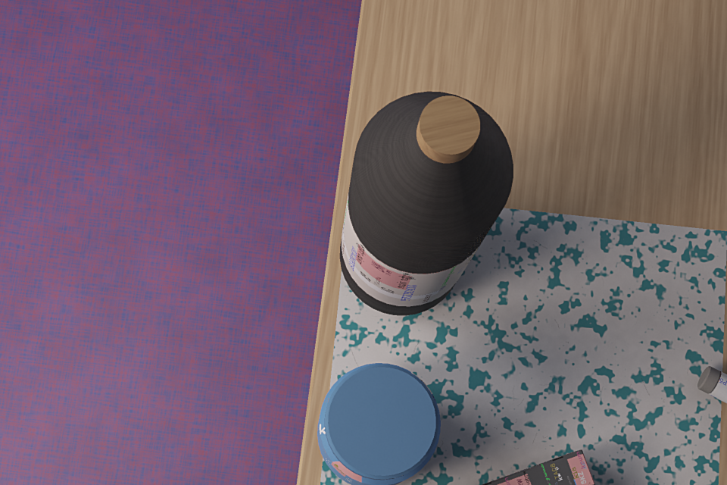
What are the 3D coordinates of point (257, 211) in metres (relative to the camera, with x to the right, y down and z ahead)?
(-0.126, -0.038, 1.593)

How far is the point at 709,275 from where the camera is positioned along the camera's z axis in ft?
3.161

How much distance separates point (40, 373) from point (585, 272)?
2.619ft

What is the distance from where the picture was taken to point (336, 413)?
82.6cm

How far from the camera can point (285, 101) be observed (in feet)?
5.329

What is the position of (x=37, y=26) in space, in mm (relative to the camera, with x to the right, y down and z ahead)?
(-398, -263, 1629)

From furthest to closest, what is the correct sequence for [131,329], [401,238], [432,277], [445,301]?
1. [131,329]
2. [445,301]
3. [432,277]
4. [401,238]

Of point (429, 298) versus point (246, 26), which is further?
point (246, 26)

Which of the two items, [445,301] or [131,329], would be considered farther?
[131,329]

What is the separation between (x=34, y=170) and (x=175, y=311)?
0.241 meters

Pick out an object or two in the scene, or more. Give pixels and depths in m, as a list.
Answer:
- jar (378,425): 0.825 m

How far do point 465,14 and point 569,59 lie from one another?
8.5 centimetres

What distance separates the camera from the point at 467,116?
2.144ft

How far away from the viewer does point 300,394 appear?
5.082 feet

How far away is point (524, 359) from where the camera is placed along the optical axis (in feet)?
3.096

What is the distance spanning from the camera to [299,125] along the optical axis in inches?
63.73

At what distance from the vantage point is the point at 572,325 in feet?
3.119

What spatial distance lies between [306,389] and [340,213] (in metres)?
0.623
